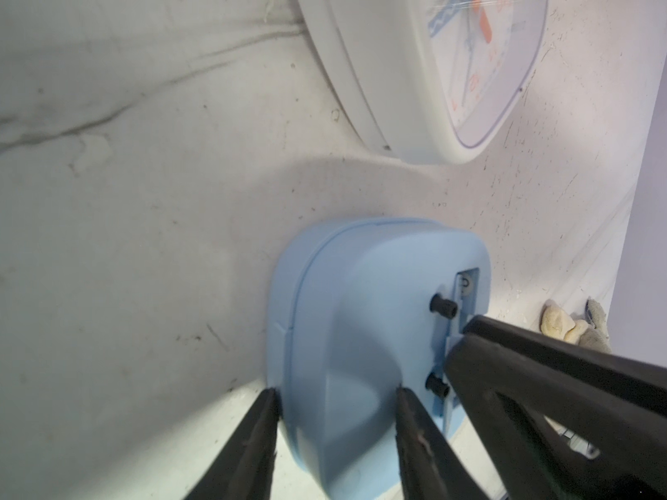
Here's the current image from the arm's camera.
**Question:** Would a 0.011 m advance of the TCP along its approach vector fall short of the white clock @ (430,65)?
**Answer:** Yes.

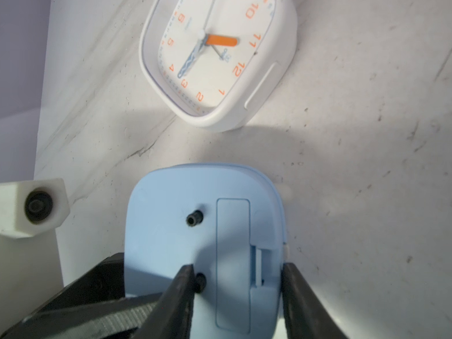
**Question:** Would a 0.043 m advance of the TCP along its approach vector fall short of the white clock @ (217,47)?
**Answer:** Yes.

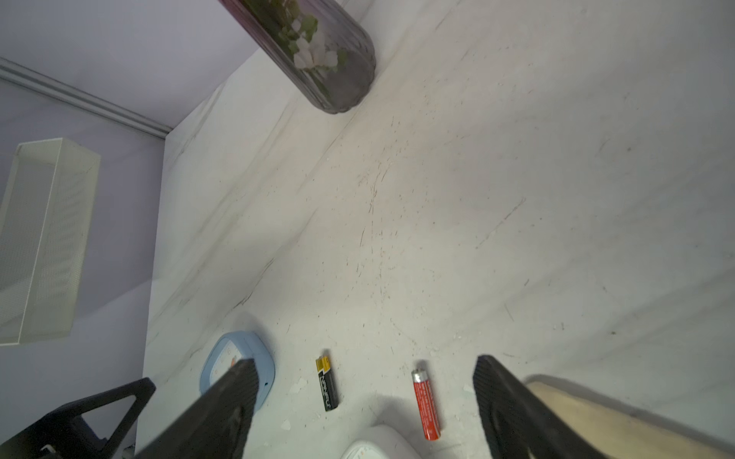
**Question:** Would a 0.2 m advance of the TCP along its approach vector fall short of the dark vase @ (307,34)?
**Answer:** Yes.

